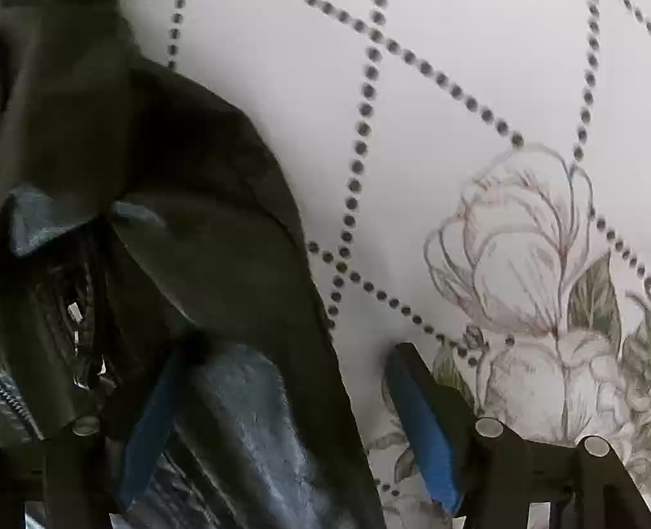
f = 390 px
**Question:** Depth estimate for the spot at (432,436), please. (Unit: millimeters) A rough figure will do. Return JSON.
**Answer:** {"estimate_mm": 74}

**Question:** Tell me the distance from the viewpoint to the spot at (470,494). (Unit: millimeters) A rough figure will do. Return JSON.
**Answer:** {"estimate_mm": 58}

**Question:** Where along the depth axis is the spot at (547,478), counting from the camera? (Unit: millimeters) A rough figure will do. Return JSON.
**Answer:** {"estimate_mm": 58}

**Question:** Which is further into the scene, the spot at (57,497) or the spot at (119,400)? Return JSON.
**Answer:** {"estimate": "spot at (119,400)"}

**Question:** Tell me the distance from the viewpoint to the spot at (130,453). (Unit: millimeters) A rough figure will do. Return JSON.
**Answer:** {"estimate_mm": 63}

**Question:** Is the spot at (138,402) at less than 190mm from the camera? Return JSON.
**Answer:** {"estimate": true}

